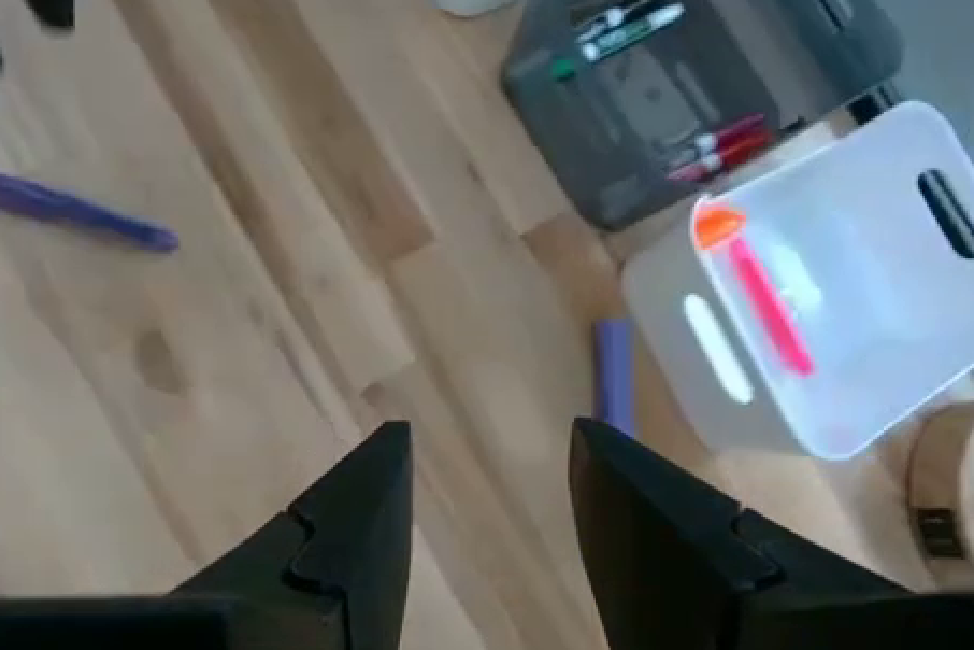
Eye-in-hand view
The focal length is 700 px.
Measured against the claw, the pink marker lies right.
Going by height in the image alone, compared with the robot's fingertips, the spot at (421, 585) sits lower.
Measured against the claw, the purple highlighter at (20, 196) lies left.
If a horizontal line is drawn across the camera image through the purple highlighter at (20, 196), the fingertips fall below it.
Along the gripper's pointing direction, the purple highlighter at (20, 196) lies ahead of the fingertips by 0.219 m.
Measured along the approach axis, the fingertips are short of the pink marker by 0.293 m.
